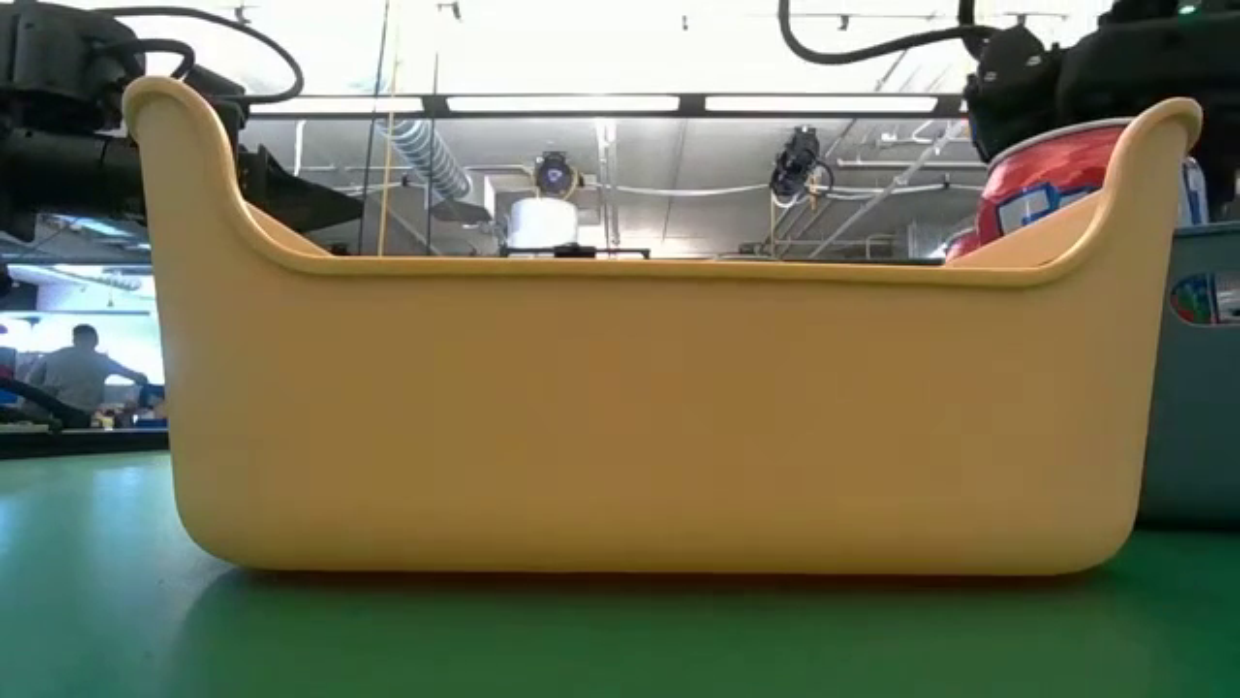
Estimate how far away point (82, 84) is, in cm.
41.0
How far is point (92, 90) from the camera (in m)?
0.41
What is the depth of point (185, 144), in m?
0.37
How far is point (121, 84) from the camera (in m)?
0.43
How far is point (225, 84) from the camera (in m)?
0.44
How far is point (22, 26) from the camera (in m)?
0.41
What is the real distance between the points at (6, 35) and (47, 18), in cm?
3.2
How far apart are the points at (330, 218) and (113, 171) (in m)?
0.13
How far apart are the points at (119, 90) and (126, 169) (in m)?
0.07
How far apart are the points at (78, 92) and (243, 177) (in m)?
0.11
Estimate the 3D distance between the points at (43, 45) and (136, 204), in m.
0.11
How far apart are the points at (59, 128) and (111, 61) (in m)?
0.06
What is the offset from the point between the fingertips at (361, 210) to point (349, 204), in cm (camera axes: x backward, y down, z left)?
1.0, -0.2, 0.5
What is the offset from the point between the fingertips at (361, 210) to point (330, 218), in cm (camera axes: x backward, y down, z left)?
2.0, 1.0, 1.5
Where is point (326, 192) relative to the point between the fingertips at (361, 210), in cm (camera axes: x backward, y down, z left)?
2.0, -0.9, 1.8
